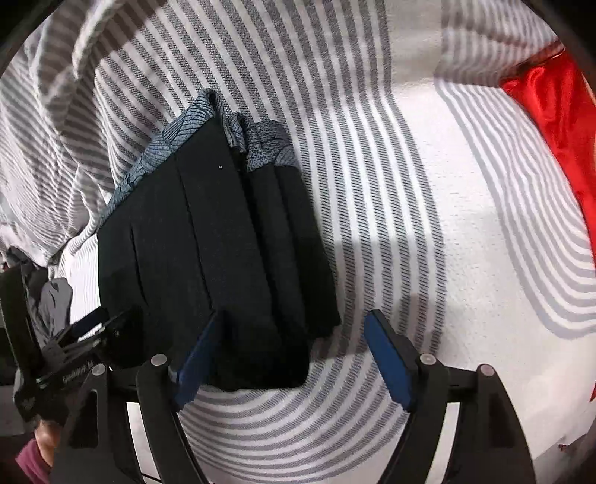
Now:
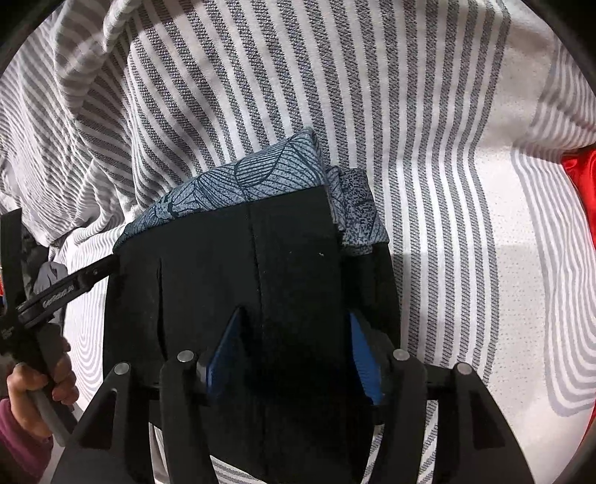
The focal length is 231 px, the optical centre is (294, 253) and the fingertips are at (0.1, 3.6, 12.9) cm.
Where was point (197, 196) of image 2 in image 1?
[142, 163]
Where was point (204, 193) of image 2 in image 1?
[146, 159]
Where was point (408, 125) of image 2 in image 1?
[313, 78]
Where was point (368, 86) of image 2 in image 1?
[268, 58]
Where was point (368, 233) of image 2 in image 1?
[273, 158]
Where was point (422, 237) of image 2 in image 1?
[345, 170]
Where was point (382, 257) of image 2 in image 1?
[289, 178]
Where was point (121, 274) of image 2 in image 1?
[106, 253]
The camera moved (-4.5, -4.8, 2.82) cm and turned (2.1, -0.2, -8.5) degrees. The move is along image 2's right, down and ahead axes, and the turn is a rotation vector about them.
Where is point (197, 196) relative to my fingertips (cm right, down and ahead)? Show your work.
In image 1: (142, 163)
Lens distortion: too large to triangulate
Depth ≈ 13.8 cm
Right of the camera ≈ -6.4 cm
Down from the camera ≈ -3.8 cm
Offset = (right, down, depth) - fingertips = (-6.4, -3.8, 13.8) - (0.1, 3.6, 12.9) = (-6.5, -7.4, 0.9) cm
Would closing now pinch that exact spot? no
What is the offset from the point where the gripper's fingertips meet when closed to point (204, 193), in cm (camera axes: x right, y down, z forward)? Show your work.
In image 1: (146, 159)
Lens distortion: too large to triangulate
Depth ≈ 13.5 cm
Right of the camera ≈ -5.7 cm
Down from the camera ≈ -3.8 cm
Offset = (right, down, depth) - fingertips = (-5.7, -3.8, 13.5) - (0.1, 3.6, 12.9) = (-5.8, -7.4, 0.6) cm
Would closing now pinch that exact spot? no
